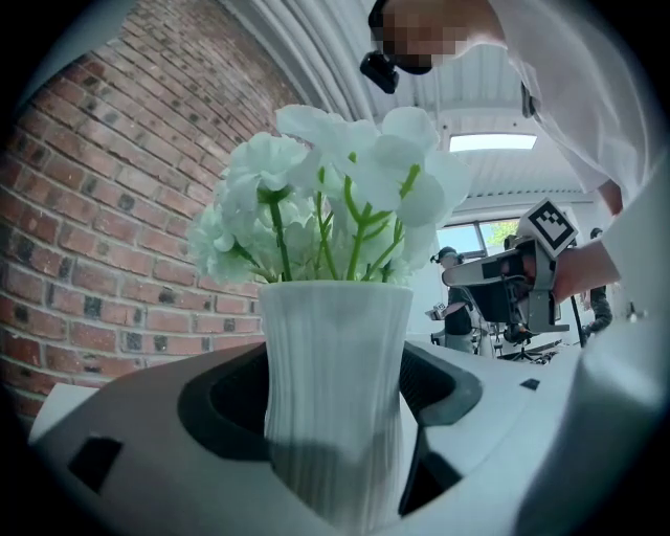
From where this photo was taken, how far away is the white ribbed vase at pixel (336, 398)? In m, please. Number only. 0.064
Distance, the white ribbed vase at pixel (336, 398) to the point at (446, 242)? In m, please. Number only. 3.548
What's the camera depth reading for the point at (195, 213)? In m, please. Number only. 0.345
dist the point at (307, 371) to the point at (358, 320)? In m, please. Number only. 0.035
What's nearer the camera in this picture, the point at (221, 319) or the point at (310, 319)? point at (310, 319)
